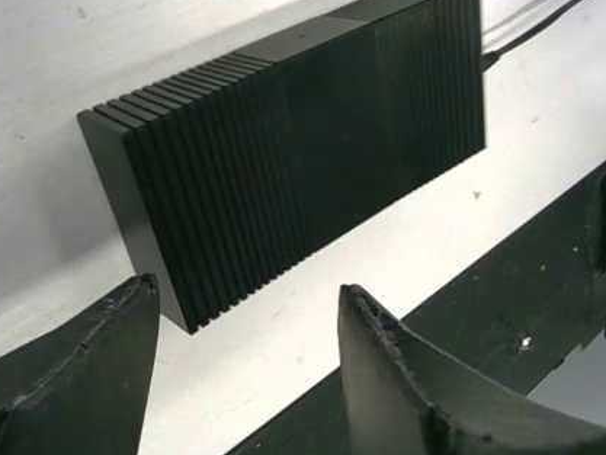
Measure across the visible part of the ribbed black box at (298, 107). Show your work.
Actual span ≈ 6.7 cm
Edges: (270, 37), (348, 230)
Apparent span = √((348 − 270)² + (230 − 37)²) = 208 px
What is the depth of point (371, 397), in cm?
9.7
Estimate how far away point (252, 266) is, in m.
0.191
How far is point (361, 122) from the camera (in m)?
0.201
